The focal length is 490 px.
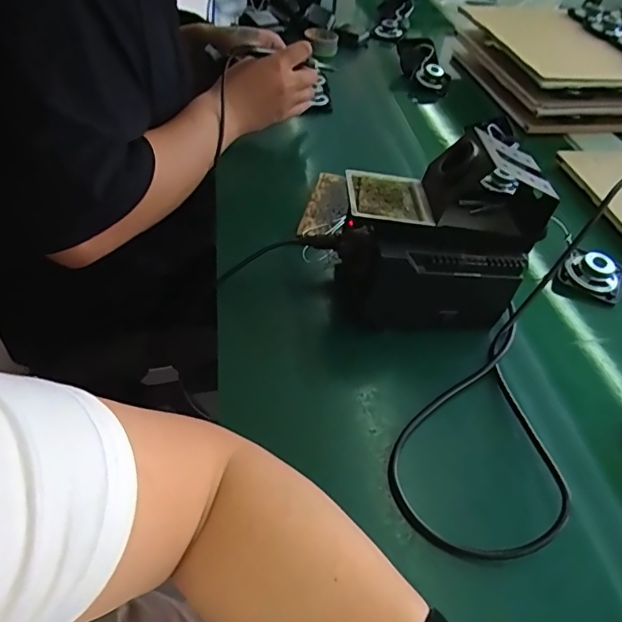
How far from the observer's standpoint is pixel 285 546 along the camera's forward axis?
0.838 ft

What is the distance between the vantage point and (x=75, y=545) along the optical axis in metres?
0.186

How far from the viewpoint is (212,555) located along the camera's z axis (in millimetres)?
258

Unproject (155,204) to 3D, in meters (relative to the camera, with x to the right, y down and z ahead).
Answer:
(-0.172, -0.118, 0.547)

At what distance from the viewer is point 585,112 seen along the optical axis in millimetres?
767

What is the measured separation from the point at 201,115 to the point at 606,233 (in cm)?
49.8

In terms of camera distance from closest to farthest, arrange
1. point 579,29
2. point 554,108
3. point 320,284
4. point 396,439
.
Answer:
point 396,439, point 320,284, point 554,108, point 579,29

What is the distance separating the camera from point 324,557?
255 millimetres

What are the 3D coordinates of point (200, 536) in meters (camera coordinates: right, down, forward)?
(-0.058, 0.119, 0.259)

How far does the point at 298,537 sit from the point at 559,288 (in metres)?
0.426

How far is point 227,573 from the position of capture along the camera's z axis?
25.5 cm

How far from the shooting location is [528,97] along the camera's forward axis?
0.745 meters

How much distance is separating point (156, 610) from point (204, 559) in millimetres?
274

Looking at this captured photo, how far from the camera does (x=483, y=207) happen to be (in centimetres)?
46.3

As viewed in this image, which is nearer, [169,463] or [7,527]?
[7,527]

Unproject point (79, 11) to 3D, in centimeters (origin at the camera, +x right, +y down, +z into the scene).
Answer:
(-36.3, -47.1, 77.3)

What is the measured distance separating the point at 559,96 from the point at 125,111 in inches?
32.04

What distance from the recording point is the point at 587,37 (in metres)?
0.877

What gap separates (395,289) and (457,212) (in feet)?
0.315

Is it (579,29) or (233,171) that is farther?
(579,29)

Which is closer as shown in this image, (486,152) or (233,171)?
(486,152)

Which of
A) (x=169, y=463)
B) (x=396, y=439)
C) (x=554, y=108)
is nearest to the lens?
(x=169, y=463)

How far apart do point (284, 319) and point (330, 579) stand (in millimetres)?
276
